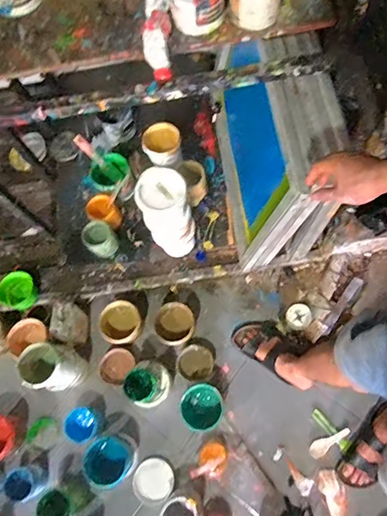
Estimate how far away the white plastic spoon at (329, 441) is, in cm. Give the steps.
Edges: (311, 457), (348, 427)
True span parallel to the image plane: about 14.2 cm
Span in pixels = sqrt((348 - 311)^2 + (457 - 427)^2) = 48 px
Focal length: about 430 px
Depth = focal length * true span / span in pixels = 430 * 14.2 / 48 = 127.2 cm
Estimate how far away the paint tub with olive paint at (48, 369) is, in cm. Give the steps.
Edges: (16, 366), (87, 366)
True span parallel to the image plane: about 21.4 cm
Span in pixels = 87 - 16 = 71 px
Depth = focal length * true span / span in pixels = 430 * 21.4 / 71 = 129.6 cm
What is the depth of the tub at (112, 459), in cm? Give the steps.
Edges: (109, 435), (109, 489)
True span parallel to the image plane: about 16.3 cm
Span in pixels = 489 - 435 = 54 px
Depth = focal length * true span / span in pixels = 430 * 16.3 / 54 = 129.8 cm
